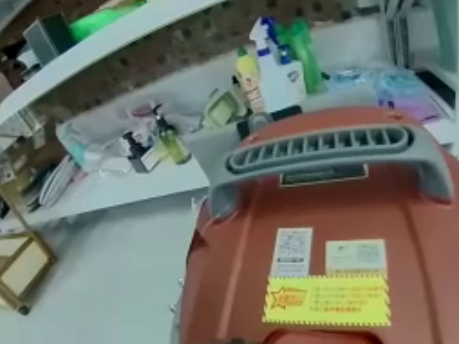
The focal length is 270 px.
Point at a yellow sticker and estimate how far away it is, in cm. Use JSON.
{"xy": [327, 301], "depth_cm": 13.0}
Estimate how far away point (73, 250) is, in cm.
104.3
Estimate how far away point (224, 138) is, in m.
0.371
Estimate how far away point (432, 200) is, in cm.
13.9
